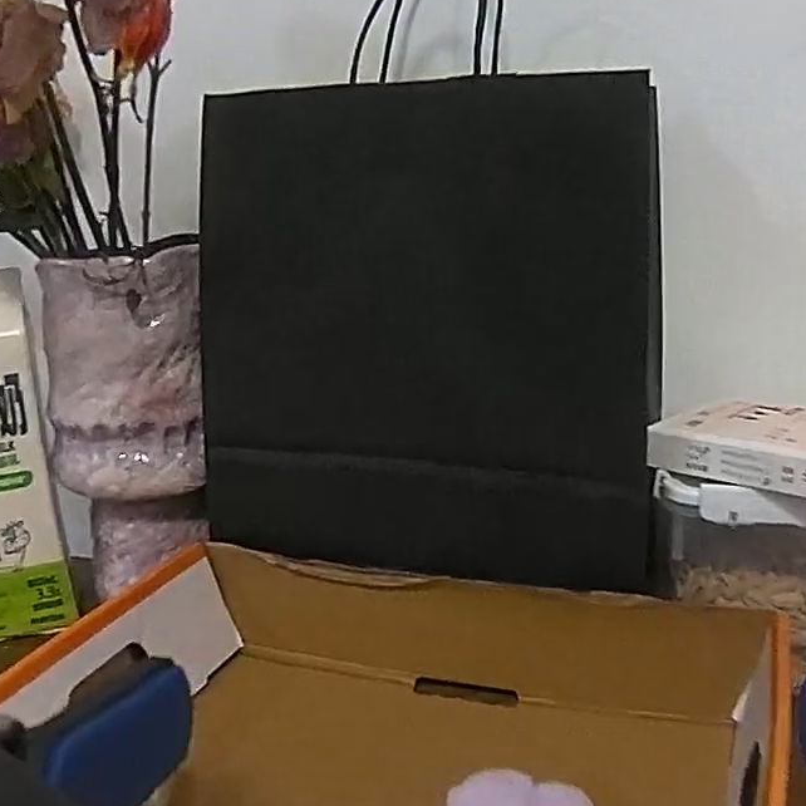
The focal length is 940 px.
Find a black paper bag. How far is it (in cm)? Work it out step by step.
Pixel: (429, 264)
Edge pixels: (429, 80), (434, 572)
Size in pixels = sqrt((434 - 429)^2 + (572 - 80)^2) = 492 px
Physical size: about 25.8 cm
Distance from the camera = focal length * physical size / size in pixels = 940 * 25.8 / 492 = 49.3 cm
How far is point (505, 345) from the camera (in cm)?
46.1
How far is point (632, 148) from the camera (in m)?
0.411
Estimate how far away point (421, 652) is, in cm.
50.2
